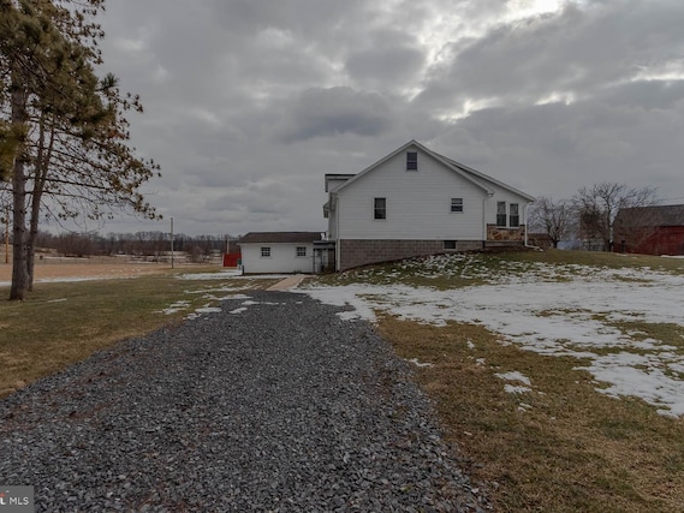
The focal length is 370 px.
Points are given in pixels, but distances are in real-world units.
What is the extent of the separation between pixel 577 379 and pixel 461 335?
2549 mm

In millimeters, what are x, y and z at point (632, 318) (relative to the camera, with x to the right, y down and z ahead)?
(6581, 1414, 8476)

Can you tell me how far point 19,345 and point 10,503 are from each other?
557 cm

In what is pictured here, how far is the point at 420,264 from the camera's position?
2080 centimetres

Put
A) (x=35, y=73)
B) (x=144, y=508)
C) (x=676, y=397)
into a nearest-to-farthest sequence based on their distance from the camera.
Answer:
(x=144, y=508), (x=676, y=397), (x=35, y=73)

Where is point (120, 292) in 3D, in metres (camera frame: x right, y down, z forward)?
(-9.51, 1.55, 15.67)

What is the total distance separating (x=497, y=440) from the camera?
10.8 ft

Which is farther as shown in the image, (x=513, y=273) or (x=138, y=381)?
(x=513, y=273)

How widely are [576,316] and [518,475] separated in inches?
298

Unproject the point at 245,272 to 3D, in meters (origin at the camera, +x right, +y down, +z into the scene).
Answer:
(-7.51, 1.21, 28.58)

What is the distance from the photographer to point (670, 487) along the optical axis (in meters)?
2.66

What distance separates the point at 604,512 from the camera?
93.7 inches

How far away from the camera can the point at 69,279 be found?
92.9ft

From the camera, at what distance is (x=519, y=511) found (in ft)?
7.86

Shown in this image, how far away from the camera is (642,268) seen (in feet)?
60.2

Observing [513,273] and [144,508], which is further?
[513,273]

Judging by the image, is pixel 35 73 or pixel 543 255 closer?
pixel 35 73

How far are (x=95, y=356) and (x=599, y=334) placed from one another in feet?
30.0

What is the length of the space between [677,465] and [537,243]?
34760 millimetres

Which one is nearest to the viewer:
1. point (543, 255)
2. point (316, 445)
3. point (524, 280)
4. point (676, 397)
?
point (316, 445)

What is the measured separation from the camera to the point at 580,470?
2.84 m

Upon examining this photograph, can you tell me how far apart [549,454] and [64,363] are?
21.8ft

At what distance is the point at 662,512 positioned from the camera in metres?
2.39
